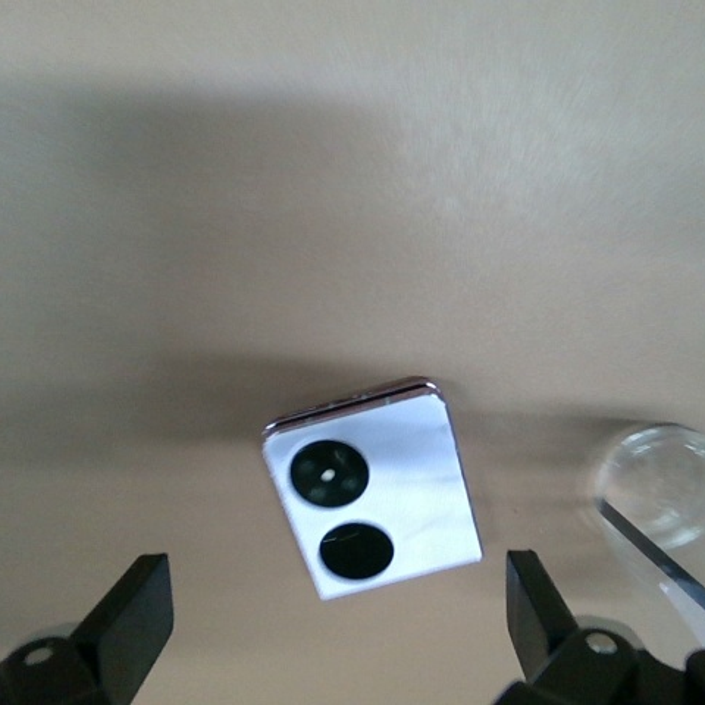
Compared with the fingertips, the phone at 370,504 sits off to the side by 9 mm to the right.
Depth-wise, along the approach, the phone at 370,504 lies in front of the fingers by 68 mm.
